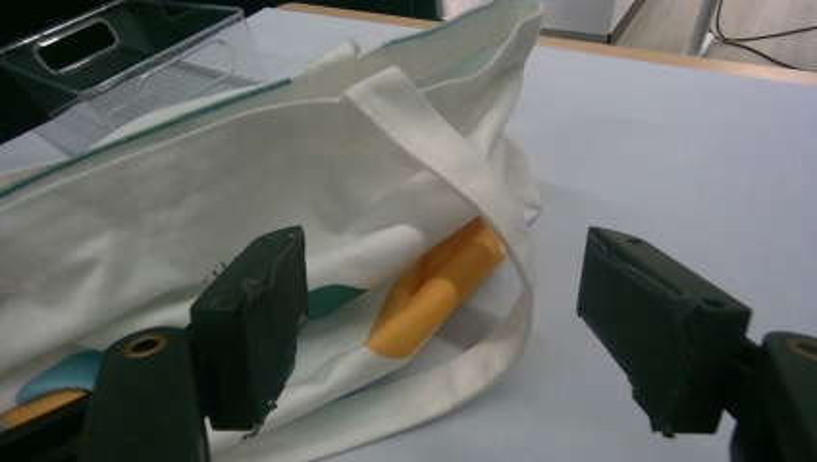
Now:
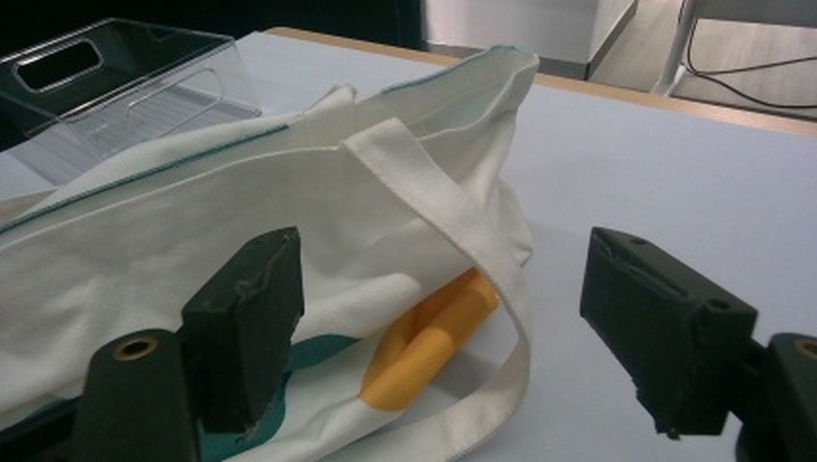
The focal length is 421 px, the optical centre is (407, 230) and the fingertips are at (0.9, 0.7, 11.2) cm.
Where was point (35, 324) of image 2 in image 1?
[56, 274]
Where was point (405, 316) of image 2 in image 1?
[411, 266]
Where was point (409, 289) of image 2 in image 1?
[414, 240]
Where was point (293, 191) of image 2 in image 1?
[298, 145]
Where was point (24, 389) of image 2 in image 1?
[50, 336]
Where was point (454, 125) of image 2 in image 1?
[457, 76]
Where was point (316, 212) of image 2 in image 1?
[322, 168]
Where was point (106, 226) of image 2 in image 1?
[117, 179]
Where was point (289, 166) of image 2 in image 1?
[292, 119]
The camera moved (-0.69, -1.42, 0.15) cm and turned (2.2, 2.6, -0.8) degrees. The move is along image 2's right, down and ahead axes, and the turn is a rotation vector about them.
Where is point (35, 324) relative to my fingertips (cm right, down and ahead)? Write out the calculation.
Same point in image 1: (56, 274)
Lens distortion: small
Without the rotation = (56, 274) rotated by (-2.2, -2.6, 0.8) degrees = (20, 287)
Shift in y = 287 - 324 = -37 px
Pixels from centre = 287 - 230 = 57 px
Depth = (focal length · move down - pixels from centre · move ahead) / shift = (421 · (-1.42) - 57 · 0.15) / (-37) = (-597.82 - 8.55) / (-37) = -606.37 / (-37) = 16.4 cm
Right of the camera ≈ -14.7 cm
Down from the camera ≈ 3.7 cm
From the fingertips = (right, down, depth) - fingertips = (-14.7, 3.7, 16.4) - (0.9, 0.7, 11.2) = (-15.6, 3.0, 5.2) cm
Between the fingers? no
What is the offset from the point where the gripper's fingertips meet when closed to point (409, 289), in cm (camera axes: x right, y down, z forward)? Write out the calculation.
Same point in image 1: (414, 240)
Lens distortion: small
Without the rotation = (414, 240) rotated by (-2.2, -2.6, 0.8) degrees = (395, 256)
Shift in y = 256 - 289 = -33 px
Pixels from centre = 256 - 230 = 26 px
Depth = (focal length · move down - pixels from centre · move ahead) / shift = (421 · (-1.42) - 26 · 0.15) / (-33) = (-597.82 - 3.9) / (-33) = -601.72 / (-33) = 18.2 cm
Right of the camera = (x - centre x) · depth / focal length = (409 - 407) · 18.2 / 421 = 0.1 cm
Down from the camera = (y - centre y) · depth / focal length = (289 - 230) · 18.2 / 421 = 2.6 cm
From the fingertips = (right, down, depth) - fingertips = (0.1, 2.6, 18.2) - (0.9, 0.7, 11.2) = (-0.8, 1.9, 7.0) cm
Between the fingers? no
